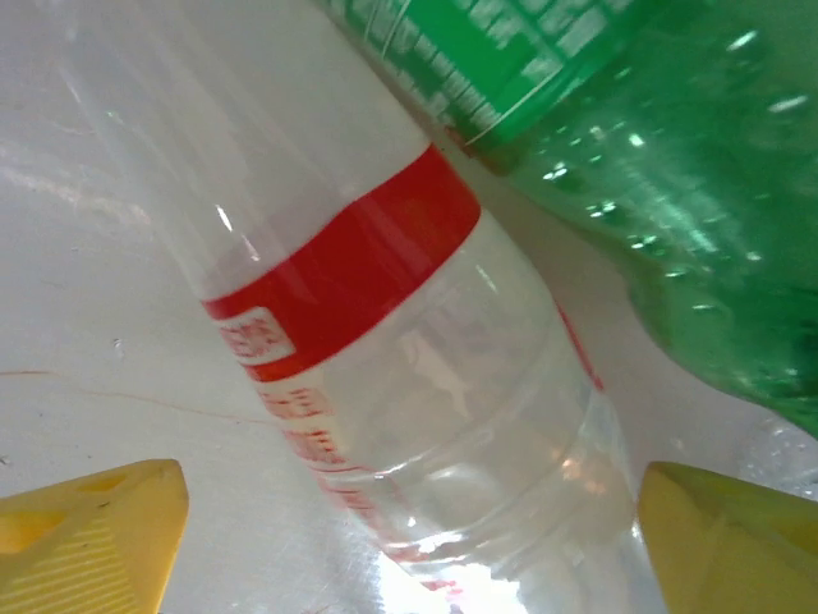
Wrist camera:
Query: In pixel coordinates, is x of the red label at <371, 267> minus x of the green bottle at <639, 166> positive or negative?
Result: negative
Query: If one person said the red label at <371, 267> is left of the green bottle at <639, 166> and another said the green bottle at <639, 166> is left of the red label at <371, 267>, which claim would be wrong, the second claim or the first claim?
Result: the second claim
